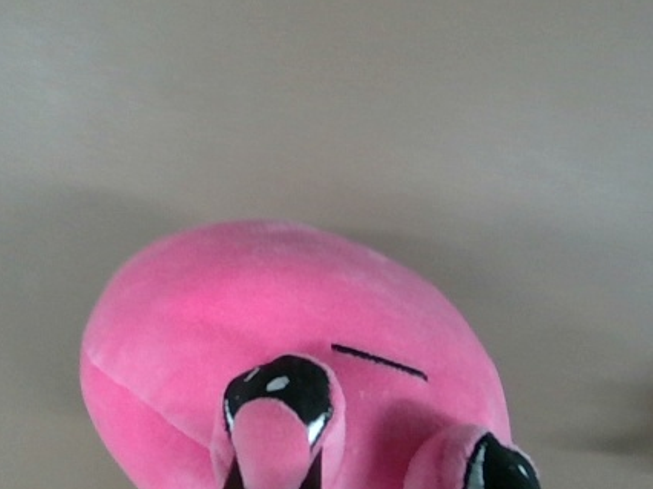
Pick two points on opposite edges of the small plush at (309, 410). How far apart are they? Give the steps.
Real size ≈ 14.5 cm
Opposite edges: (91, 414), (505, 407)
Apparent size = √((505 - 91)² + (414 - 407)²) = 414 px
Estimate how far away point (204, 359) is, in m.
0.187
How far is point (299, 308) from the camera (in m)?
0.196
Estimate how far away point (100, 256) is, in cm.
41.8
